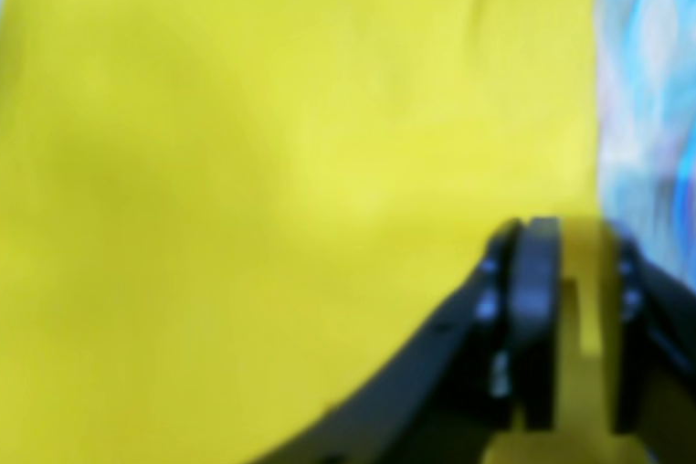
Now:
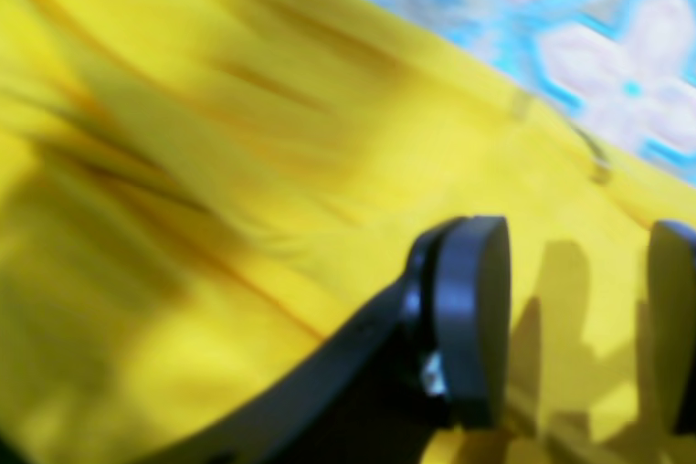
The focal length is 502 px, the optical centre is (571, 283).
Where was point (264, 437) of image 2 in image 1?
on the gripper
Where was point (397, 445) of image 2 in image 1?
on the gripper
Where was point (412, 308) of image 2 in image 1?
on the gripper
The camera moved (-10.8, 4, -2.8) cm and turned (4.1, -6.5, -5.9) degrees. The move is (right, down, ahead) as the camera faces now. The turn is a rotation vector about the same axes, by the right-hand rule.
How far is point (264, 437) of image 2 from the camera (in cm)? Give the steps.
In image 1: it moves with the camera, so can't triangulate
Estimated depth ≈ 6.0 cm
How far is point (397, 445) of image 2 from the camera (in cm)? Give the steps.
In image 1: it moves with the camera, so can't triangulate
Estimated depth ≈ 8.6 cm
